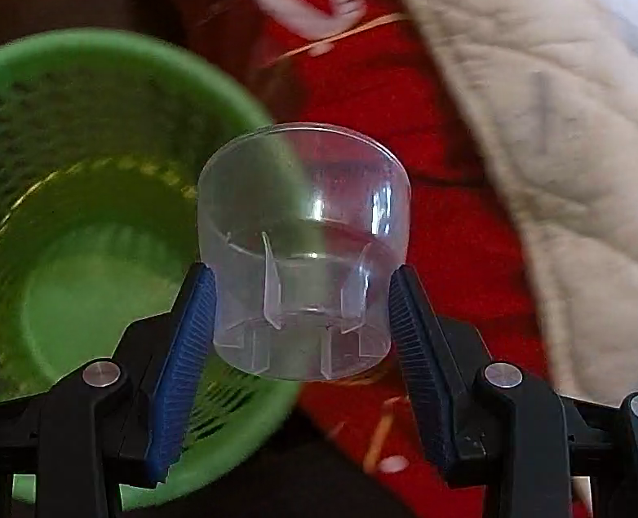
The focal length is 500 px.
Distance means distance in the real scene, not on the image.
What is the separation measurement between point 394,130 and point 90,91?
196 mm

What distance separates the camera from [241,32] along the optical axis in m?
0.367

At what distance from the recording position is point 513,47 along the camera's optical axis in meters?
0.252

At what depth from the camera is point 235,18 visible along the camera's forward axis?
37.2 cm

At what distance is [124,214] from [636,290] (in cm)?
42.8

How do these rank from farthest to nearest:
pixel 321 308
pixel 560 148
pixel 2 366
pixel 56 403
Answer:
pixel 2 366 → pixel 560 148 → pixel 321 308 → pixel 56 403

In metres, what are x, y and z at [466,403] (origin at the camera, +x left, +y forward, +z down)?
(-0.024, 0.078, 0.024)

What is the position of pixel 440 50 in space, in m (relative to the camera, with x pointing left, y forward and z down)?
(-0.074, 0.278, -0.123)

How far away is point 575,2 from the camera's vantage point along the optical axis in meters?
0.264

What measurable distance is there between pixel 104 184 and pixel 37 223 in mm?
76

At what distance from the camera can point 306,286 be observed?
11.2cm

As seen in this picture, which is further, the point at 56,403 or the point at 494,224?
the point at 494,224

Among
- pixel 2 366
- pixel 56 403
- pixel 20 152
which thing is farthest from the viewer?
pixel 2 366

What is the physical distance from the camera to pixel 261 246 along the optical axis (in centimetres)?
11.4

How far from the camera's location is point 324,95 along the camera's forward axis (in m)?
0.308

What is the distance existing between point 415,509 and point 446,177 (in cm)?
18.1

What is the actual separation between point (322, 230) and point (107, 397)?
6.1 centimetres

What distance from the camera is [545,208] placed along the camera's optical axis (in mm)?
244

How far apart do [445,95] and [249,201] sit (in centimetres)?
21.2

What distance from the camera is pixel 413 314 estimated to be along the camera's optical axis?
0.325 feet

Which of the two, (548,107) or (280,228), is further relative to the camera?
(548,107)

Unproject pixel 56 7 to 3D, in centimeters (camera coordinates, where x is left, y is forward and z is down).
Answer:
(49.7, 76.3, -44.8)

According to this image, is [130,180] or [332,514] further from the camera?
[130,180]
